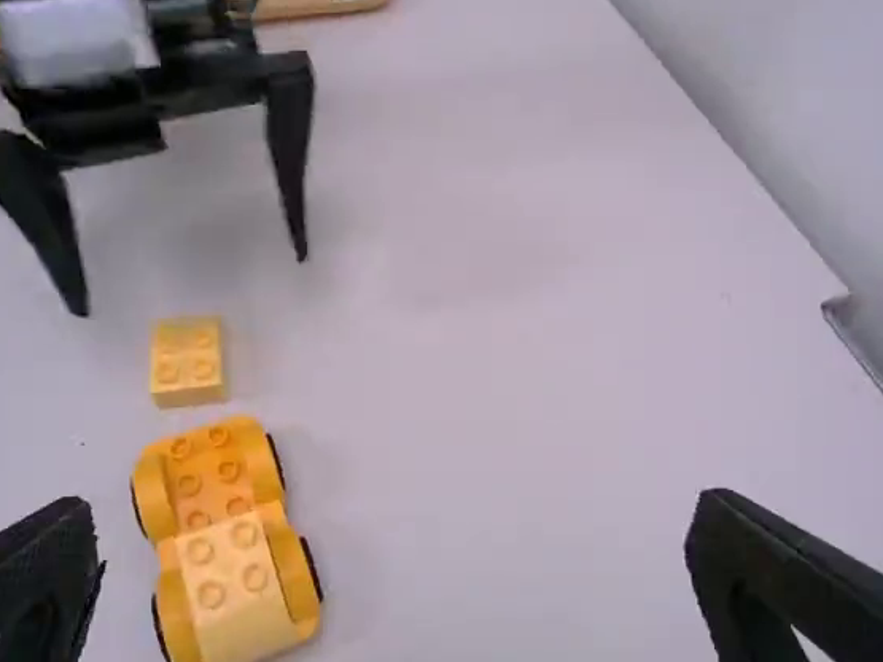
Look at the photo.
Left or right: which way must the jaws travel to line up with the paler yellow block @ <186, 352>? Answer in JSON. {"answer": "left"}
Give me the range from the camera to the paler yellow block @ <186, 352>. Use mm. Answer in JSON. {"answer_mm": 293}
